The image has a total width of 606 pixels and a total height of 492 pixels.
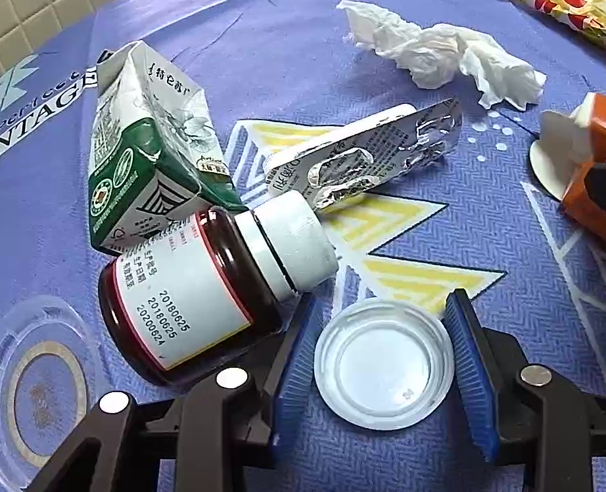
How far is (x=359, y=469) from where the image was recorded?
0.107 metres

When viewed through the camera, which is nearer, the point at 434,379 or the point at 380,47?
the point at 434,379

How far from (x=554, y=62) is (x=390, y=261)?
16.0cm

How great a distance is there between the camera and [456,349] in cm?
10.8

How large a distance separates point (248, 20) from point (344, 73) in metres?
0.118

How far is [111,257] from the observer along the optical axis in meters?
0.170

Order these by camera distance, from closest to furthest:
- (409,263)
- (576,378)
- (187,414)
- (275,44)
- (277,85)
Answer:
(187,414), (576,378), (409,263), (277,85), (275,44)

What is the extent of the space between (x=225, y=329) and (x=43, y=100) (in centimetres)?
31.4

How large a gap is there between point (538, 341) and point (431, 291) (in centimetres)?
4.1

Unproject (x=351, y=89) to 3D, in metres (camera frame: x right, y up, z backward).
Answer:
(0.024, 0.081, -0.198)

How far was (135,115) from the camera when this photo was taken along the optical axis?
0.427 ft

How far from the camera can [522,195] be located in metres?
0.142

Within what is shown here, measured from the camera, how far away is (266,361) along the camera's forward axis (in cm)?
9.4

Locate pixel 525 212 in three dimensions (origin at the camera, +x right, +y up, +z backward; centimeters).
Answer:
(8.5, 1.2, -13.8)

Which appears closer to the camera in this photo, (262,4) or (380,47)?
(380,47)

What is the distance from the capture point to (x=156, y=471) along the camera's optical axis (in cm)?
7.6

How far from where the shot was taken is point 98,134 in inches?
5.66

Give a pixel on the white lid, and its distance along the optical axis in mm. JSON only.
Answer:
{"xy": [384, 364], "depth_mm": 118}
